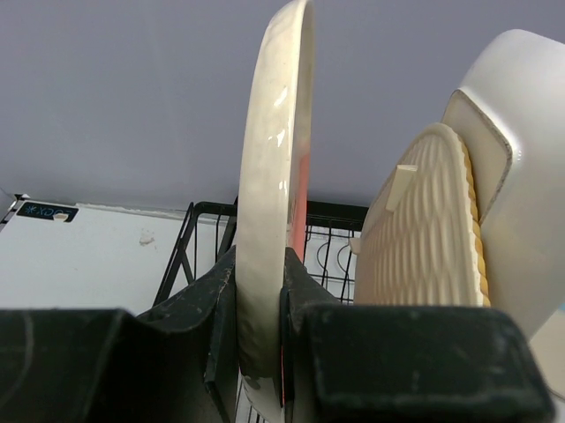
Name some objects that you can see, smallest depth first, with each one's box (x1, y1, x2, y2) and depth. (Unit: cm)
1. beige ribbed round object: [354, 123, 490, 306]; 19.2 cm
2. black wire dish rack: [154, 200, 368, 423]; 64.5 cm

